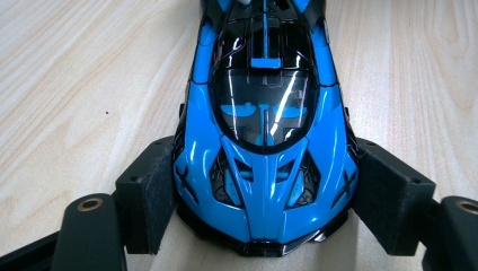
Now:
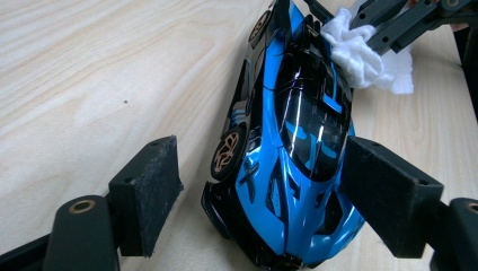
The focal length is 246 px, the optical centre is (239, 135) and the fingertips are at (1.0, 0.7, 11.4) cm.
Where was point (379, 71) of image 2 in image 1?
out of view
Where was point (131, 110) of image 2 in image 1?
[113, 119]
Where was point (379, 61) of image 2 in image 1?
out of view
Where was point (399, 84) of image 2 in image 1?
out of view
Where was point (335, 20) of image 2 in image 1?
out of view
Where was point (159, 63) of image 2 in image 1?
[133, 65]
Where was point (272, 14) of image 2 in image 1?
out of view
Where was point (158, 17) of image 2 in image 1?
[126, 20]
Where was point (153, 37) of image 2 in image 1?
[125, 41]
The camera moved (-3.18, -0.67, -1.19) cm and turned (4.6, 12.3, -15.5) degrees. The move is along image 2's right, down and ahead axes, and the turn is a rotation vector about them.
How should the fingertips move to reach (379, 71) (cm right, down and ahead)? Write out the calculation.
In image 1: out of view, so can't triangulate
Estimated depth ~ 12.7 cm
Right of the camera = (x - centre x) * depth / focal length = (379 - 239) * 12.7 / 246 = 7.2 cm
Down from the camera = (y - centre y) * depth / focal length = (71 - 135) * 12.7 / 246 = -3.3 cm
From the fingertips = (right, down, depth) - fingertips = (7.2, -3.3, 12.7) - (1.0, 0.7, 11.4) = (6.2, -4.0, 1.3) cm
Would closing now pinch that exact spot? no
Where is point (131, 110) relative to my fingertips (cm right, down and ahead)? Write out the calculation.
In image 1: (113, 119)
Lens distortion: small
Without the rotation = (113, 119) rotated by (-4.6, -12.3, 15.5) degrees = (47, 92)
Parallax in x = 47 - 131 = -84 px
Pixels from centre = 47 - 239 = -192 px
Depth = (focal length * move right - pixels from centre * move ahead) / parallax = (246 * (-3.18) - (-192) * (-1.19)) / (-84) = (-782.28 - 228.48) / (-84) = -1010.76 / (-84) = 12.0 cm
Right of the camera = (x - centre x) * depth / focal length = (131 - 239) * 12.0 / 246 = -5.3 cm
Down from the camera = (y - centre y) * depth / focal length = (110 - 135) * 12.0 / 246 = -1.2 cm
From the fingertips = (right, down, depth) - fingertips = (-5.3, -1.2, 12.0) - (1.0, 0.7, 11.4) = (-6.3, -1.9, 0.6) cm
Would closing now pinch that exact spot? no
